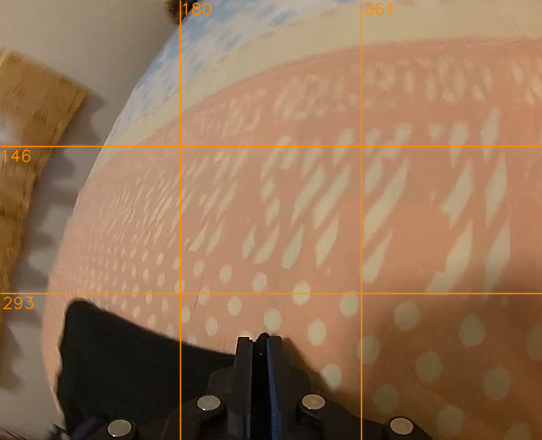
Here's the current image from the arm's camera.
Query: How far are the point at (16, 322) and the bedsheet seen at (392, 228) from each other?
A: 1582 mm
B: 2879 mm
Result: A
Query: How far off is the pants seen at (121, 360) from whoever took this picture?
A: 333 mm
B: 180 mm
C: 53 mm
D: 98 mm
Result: B
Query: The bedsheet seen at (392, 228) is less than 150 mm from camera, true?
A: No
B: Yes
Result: B
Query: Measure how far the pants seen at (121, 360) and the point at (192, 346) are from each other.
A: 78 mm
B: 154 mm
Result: A
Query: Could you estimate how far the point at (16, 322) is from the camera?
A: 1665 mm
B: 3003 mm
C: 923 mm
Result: C
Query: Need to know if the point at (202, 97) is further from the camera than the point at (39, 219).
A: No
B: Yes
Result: A
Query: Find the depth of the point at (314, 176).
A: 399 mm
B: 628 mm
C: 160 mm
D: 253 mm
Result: C
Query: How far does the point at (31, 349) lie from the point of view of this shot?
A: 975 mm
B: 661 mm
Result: A
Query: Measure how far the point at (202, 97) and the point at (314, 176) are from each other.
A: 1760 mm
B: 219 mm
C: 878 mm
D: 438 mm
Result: B
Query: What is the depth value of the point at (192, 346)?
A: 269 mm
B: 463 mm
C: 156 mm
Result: C
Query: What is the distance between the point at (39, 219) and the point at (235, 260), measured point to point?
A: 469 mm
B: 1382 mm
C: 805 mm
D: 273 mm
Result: B
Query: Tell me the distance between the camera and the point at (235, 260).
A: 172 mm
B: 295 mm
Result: A
